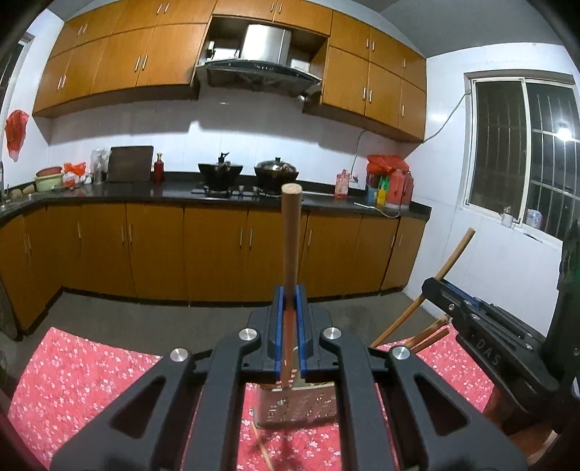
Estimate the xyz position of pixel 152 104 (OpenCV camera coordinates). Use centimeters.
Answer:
(-108.1, -104.4, 129.2)

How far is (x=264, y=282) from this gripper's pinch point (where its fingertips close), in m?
1.343

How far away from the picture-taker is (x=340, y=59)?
4.076 ft

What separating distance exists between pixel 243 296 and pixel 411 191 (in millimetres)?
1721

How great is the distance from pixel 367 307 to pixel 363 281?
0.695ft

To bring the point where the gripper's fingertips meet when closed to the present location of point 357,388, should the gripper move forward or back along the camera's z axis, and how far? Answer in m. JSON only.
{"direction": "back", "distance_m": 0.080}

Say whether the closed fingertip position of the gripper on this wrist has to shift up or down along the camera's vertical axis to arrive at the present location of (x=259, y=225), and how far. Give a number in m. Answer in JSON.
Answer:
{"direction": "up", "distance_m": 0.097}

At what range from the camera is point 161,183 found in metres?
1.409

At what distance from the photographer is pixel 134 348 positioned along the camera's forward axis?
0.869 m

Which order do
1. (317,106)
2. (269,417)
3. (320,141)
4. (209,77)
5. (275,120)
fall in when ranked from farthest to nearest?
1. (320,141)
2. (275,120)
3. (317,106)
4. (209,77)
5. (269,417)

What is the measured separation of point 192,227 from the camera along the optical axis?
46.47 inches

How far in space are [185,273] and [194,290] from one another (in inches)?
5.45

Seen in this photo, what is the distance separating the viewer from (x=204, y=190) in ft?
4.352

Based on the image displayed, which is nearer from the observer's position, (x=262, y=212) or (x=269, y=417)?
(x=269, y=417)

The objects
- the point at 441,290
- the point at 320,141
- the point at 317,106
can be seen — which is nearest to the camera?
the point at 441,290

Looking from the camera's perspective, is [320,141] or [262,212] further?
[320,141]

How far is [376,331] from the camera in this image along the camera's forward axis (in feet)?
4.434

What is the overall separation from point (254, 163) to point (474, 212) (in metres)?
1.779

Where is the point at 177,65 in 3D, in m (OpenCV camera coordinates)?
(-0.719, -1.098, 0.975)

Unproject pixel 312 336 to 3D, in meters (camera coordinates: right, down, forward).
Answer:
(0.009, 0.037, 0.077)

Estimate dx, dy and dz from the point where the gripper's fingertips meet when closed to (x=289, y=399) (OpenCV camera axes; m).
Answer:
(0.001, 0.152, 0.075)

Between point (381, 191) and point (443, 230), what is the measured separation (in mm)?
658

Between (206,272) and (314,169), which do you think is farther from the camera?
(314,169)

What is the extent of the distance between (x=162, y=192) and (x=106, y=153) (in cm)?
79.1

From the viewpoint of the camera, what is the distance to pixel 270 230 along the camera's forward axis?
52.19 inches

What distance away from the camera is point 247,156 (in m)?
1.657

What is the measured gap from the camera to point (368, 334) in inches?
51.66
